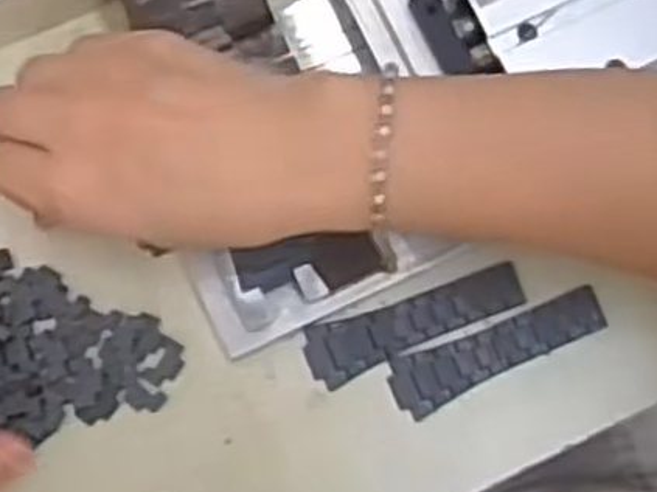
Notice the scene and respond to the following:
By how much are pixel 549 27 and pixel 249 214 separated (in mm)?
140

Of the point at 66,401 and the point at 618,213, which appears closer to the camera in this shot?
the point at 618,213

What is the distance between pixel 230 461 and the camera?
0.422m

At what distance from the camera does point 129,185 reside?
0.367 m

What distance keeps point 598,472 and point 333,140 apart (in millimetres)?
318

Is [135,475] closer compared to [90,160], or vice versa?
[90,160]

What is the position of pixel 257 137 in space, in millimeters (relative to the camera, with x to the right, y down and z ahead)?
(-22, -34, 359)

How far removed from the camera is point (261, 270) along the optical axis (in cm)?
41.4

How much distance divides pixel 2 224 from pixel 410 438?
0.174 m

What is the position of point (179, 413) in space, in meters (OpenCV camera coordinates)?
(-0.055, 0.062, 0.424)

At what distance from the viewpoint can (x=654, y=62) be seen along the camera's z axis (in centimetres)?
41.6

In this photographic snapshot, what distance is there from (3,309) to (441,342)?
162mm

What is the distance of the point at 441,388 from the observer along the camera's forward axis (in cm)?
42.5

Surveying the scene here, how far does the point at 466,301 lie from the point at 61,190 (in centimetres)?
15.5

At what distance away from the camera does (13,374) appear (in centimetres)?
41.9

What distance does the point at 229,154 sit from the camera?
0.362 metres

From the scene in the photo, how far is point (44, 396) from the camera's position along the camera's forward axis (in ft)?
1.372

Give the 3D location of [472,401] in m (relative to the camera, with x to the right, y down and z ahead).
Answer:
(0.055, 0.059, 0.427)

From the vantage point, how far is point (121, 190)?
368mm

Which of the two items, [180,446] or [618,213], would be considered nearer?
[618,213]

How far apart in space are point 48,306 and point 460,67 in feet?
0.577
